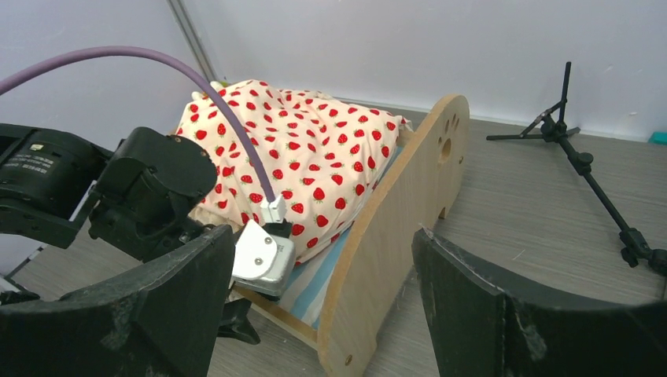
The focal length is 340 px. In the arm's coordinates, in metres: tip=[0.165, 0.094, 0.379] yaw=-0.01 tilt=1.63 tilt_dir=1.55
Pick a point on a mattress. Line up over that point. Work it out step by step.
Mattress: pixel (302, 300)
Where the gripper would land: below the image
Gap right in the image ≈ -0.082 m
Gap up in the image ≈ 0.105 m
Image right, in the arm's axes = (cos(yaw), sin(yaw)) = (cos(-0.01), sin(-0.01)) = (1.000, -0.010)
Image up, in the arm's axes = (-sin(yaw), cos(yaw)) = (0.010, 1.000)
Move = gap right * image right + gap up * image up = -0.082 * (1.000, -0.010) + 0.105 * (0.010, 1.000) = (-0.081, 0.106) m
Goal = tip + move = (0.165, 0.094) + (-0.081, 0.106) = (0.084, 0.200) m
Length of the move = sqrt((-0.081)^2 + 0.106^2) = 0.133 m
Lined up before the move (within 0.02 m)? 0.133 >= 0.02, so no
